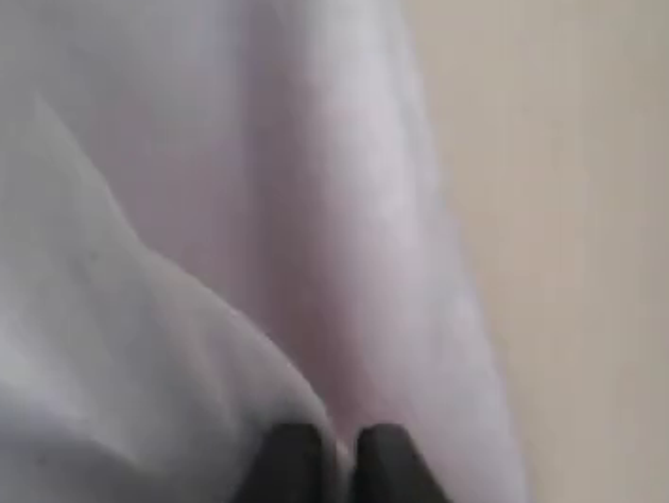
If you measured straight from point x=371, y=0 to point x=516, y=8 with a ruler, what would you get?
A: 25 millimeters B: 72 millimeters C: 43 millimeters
C
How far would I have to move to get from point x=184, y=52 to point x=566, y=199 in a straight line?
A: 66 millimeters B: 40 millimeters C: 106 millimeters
C
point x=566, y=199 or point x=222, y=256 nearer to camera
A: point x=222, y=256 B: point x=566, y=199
A
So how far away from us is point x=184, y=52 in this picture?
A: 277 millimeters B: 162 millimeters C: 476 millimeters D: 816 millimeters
B
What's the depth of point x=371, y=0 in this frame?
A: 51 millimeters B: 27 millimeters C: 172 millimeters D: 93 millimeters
C
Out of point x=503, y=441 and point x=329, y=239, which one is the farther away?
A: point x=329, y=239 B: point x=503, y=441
B
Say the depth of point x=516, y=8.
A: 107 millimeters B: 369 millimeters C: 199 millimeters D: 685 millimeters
C
